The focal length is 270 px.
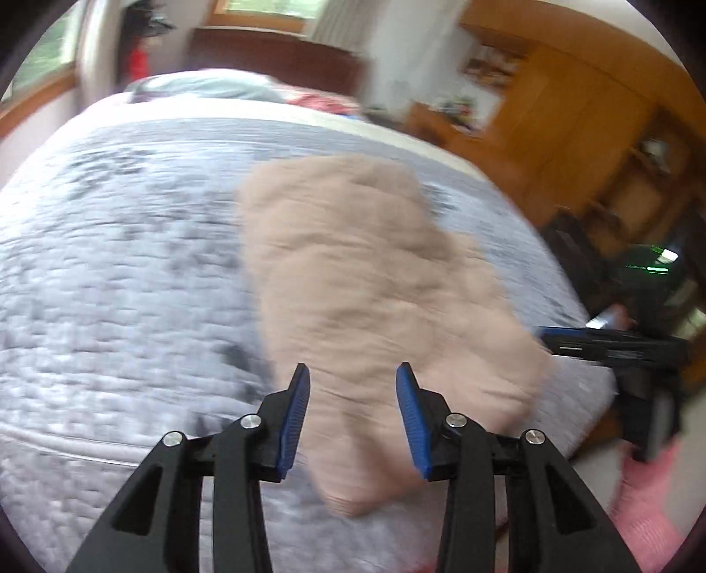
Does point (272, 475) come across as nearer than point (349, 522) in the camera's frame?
Yes

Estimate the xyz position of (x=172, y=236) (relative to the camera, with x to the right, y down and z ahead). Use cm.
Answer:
(-19.9, -7.1, 24.8)

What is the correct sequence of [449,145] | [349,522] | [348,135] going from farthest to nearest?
[449,145]
[348,135]
[349,522]

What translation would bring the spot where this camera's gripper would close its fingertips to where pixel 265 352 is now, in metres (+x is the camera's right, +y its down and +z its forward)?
(-0.074, 0.010, 0.092)

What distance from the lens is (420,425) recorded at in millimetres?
80

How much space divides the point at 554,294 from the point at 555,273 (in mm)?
141

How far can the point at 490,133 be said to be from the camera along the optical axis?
5.496ft

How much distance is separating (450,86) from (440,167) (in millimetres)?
2781

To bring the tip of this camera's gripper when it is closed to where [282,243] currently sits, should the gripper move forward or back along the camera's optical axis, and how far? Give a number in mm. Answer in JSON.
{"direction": "forward", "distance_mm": 92}

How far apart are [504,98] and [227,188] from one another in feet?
7.531

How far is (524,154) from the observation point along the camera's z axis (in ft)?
4.714

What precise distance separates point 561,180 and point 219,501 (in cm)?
199.5

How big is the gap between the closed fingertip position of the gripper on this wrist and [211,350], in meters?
0.139

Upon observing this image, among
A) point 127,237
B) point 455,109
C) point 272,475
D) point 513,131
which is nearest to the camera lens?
point 272,475

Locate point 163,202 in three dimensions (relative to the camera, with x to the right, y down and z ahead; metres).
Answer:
(-0.240, -0.124, 0.269)

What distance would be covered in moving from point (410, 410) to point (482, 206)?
0.704 m

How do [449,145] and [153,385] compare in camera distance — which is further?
[449,145]

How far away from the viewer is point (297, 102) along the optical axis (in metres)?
1.348

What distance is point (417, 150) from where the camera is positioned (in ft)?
2.447

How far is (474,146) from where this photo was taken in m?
1.847

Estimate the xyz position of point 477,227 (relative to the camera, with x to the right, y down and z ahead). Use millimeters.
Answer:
(276, -160, 538)

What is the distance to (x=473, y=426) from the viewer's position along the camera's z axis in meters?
0.073

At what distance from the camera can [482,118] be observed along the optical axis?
2306 mm

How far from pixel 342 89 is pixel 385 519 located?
296.8cm

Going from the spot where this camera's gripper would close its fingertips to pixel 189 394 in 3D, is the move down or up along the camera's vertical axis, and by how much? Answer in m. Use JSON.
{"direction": "down", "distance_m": 0.039}

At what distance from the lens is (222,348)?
0.685 ft

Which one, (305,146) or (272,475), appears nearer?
(272,475)
